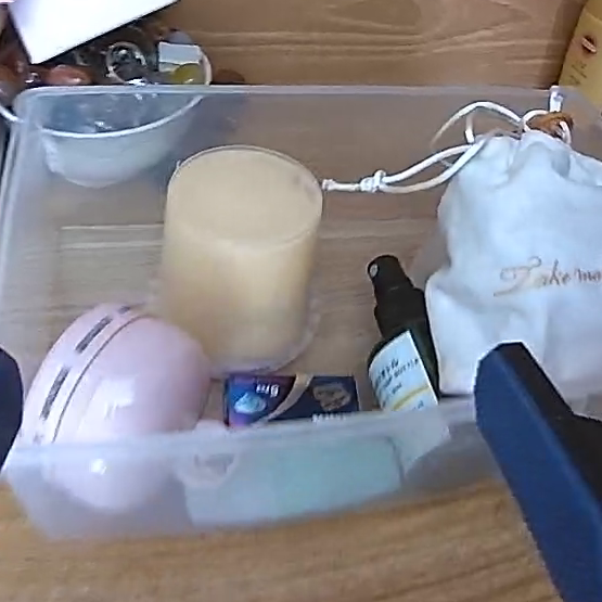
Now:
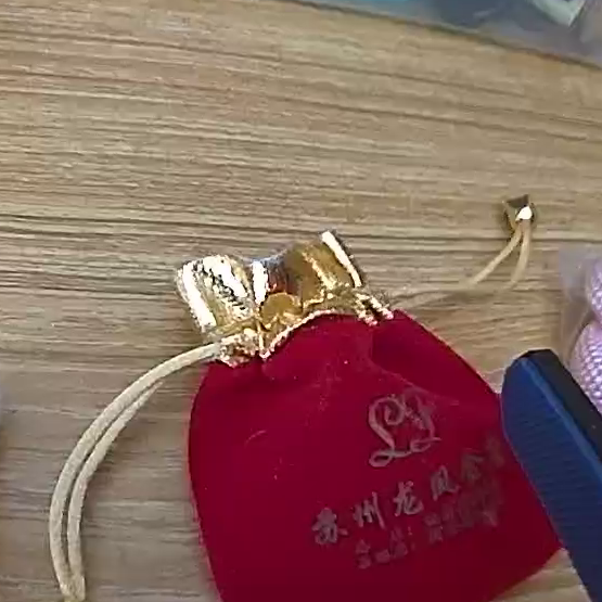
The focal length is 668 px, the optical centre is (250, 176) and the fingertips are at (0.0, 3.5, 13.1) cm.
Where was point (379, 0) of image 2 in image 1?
[356, 504]
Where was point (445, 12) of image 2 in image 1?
[430, 491]
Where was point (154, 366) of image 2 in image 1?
out of view
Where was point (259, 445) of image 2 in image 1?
out of view
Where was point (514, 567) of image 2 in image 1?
out of view
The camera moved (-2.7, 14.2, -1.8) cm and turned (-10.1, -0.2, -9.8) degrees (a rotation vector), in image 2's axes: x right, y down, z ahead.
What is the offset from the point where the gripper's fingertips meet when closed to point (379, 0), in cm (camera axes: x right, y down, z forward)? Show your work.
Same point in image 1: (356, 504)
Lens distortion: too large to triangulate
Depth by eye: about 23.6 cm
Right of the camera: about 4.7 cm
Down from the camera: about -6.5 cm
From the fingertips = (right, down, depth) - fingertips = (4.7, -6.5, 23.6) - (0.0, 3.5, 13.1) = (4.7, -10.0, 10.5) cm
Between the fingers? no
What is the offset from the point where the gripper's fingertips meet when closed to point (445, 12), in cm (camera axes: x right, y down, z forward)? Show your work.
Same point in image 1: (430, 491)
Lens distortion: too large to triangulate
Depth by eye: about 24.1 cm
Right of the camera: about 7.4 cm
Down from the camera: about -6.2 cm
From the fingertips = (right, down, depth) - fingertips = (7.4, -6.2, 24.1) - (0.0, 3.5, 13.1) = (7.4, -9.7, 11.0) cm
Between the fingers? no
